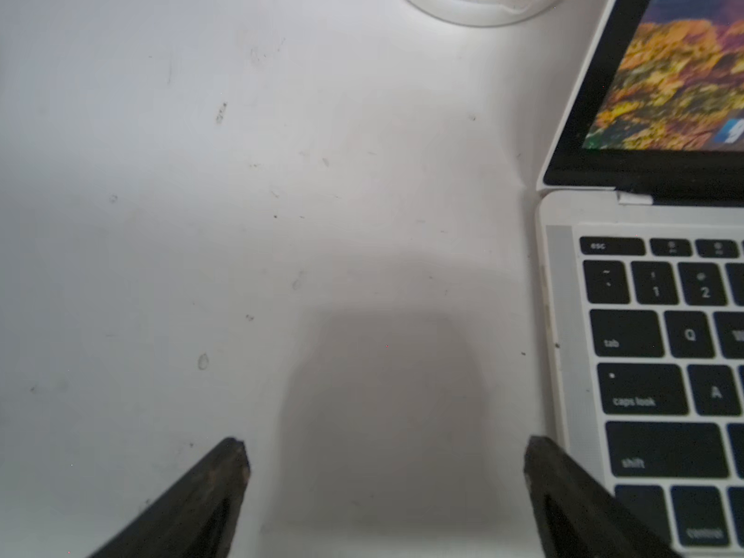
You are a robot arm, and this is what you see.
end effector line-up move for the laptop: 13.5cm to the right and 4.6cm up
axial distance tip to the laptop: 7.3cm
